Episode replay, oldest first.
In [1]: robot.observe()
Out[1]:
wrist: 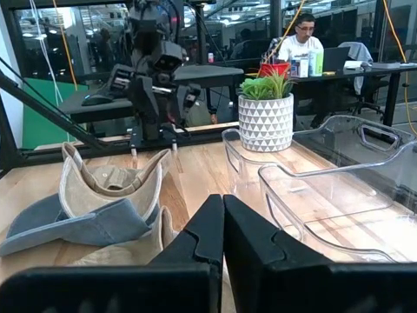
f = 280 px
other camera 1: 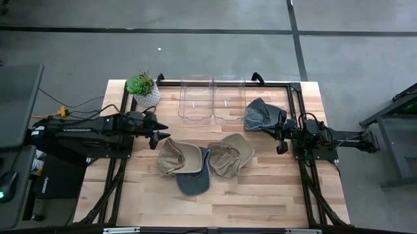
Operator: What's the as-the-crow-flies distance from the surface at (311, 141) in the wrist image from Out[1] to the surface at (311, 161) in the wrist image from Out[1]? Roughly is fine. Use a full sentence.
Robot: The straight-line distance between the surface at (311, 141) in the wrist image from Out[1] and the surface at (311, 161) in the wrist image from Out[1] is 9 cm.
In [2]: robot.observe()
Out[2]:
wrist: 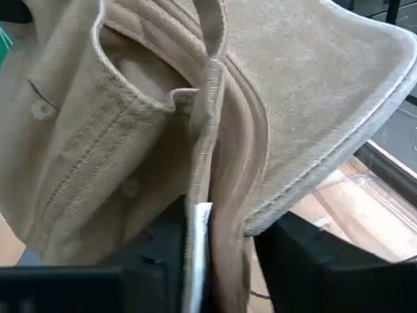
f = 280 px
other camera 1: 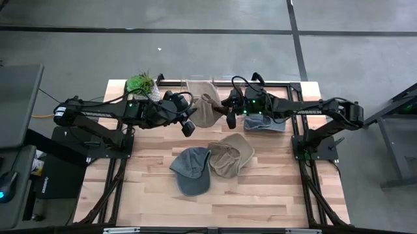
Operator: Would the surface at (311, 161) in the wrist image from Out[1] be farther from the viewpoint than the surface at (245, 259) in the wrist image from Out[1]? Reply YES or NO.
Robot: YES.
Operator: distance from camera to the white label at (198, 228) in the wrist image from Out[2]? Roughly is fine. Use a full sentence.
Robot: The distance from the camera to the white label at (198, 228) in the wrist image from Out[2] is 8 cm.
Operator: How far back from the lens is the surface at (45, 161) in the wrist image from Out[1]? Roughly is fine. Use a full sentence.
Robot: The camera's distance to the surface at (45, 161) in the wrist image from Out[1] comes out to 70 cm.
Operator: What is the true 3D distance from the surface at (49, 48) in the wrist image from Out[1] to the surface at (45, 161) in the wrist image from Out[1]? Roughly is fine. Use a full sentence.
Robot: The distance of the surface at (49, 48) in the wrist image from Out[1] from the surface at (45, 161) in the wrist image from Out[1] is about 336 cm.
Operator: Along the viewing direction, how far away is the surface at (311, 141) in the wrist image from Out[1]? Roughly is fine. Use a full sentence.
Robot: In camera coordinates, the surface at (311, 141) in the wrist image from Out[1] has a depth of 69 cm.
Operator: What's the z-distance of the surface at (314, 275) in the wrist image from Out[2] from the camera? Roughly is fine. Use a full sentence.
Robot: Relative to the camera, the surface at (314, 275) in the wrist image from Out[2] sits at a depth of 6 cm.
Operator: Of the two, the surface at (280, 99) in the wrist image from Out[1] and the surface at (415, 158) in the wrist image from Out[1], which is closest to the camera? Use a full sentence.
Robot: Checking the surface at (280, 99) in the wrist image from Out[1] against the surface at (415, 158) in the wrist image from Out[1], the one with less depth is the surface at (415, 158) in the wrist image from Out[1].
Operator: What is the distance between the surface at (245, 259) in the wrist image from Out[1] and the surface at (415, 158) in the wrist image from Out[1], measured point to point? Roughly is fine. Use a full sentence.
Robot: The Euclidean distance from the surface at (245, 259) in the wrist image from Out[1] to the surface at (415, 158) in the wrist image from Out[1] measures 50 cm.
